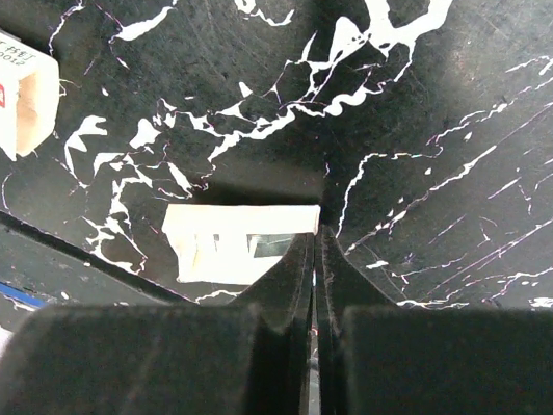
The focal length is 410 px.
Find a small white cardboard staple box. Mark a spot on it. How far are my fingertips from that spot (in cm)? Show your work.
Where the fingertips would meet: at (315, 236), depth ≈ 14.9 cm
Small white cardboard staple box: at (22, 74), depth ≈ 10.9 cm
Ahead = object depth - fingertip depth = 10.9 - 14.9 = -4.0 cm
Right of the fingertips ≈ -7.9 cm
Down from the fingertips ≈ -4.9 cm
Total distance = √(ahead² + right² + down²) = √((-4.0)² + (-7.9)² + (-4.9)²) = 10.1 cm
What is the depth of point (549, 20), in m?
0.095
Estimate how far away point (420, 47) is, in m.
0.103
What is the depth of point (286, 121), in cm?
12.5
